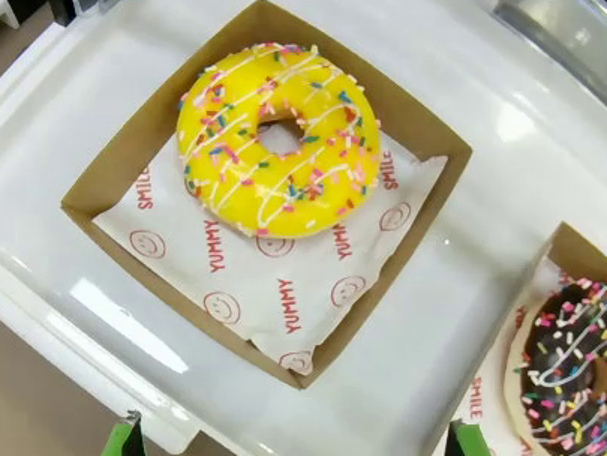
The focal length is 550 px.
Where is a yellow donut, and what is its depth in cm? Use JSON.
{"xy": [294, 194], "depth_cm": 22.5}
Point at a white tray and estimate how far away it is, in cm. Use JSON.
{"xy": [342, 441], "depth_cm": 24.0}
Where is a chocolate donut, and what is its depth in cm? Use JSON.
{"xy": [585, 366], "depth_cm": 22.2}
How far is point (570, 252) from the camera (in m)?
0.249
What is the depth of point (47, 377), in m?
0.239
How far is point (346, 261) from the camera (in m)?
0.250
